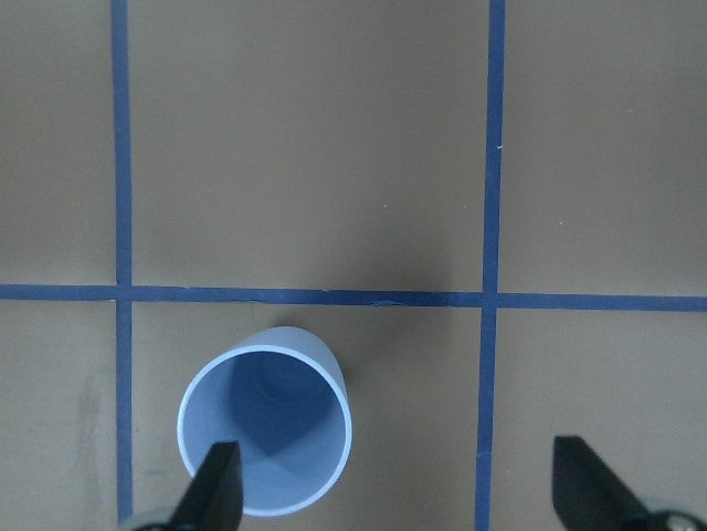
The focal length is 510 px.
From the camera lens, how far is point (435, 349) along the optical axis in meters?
0.33

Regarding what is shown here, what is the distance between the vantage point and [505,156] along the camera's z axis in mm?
324

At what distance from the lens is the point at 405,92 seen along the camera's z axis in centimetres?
32.1

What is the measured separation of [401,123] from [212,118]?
118 millimetres

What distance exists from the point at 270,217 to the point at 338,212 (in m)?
0.04

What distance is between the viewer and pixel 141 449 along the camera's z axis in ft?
1.10

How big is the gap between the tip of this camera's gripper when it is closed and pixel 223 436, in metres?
0.13

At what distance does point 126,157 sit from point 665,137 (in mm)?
341

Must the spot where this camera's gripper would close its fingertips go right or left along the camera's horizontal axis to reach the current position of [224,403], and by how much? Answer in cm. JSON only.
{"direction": "left", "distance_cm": 8.3}

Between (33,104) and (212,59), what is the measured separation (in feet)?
0.38

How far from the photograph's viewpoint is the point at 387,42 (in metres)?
0.32

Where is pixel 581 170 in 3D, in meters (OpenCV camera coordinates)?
(0.143, -0.060, 0.325)

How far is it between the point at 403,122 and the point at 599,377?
208 millimetres

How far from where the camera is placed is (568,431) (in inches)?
13.29

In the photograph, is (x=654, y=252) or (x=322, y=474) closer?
(x=322, y=474)

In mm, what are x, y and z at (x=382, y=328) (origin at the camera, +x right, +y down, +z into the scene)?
(17, 40, 331)

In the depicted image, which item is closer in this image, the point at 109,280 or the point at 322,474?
the point at 322,474

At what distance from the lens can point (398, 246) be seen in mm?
328

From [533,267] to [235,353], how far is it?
20.0 cm

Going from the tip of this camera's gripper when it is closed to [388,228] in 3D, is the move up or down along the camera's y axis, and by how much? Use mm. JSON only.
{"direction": "up", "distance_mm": 81}

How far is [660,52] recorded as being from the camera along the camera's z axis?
321mm

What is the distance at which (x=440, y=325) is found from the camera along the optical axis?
0.33 meters

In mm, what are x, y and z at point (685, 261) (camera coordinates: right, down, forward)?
(212, -3, 330)

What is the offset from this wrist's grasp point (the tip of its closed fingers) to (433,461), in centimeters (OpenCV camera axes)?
(3.9, 7.1, 17.8)

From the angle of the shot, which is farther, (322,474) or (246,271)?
(246,271)
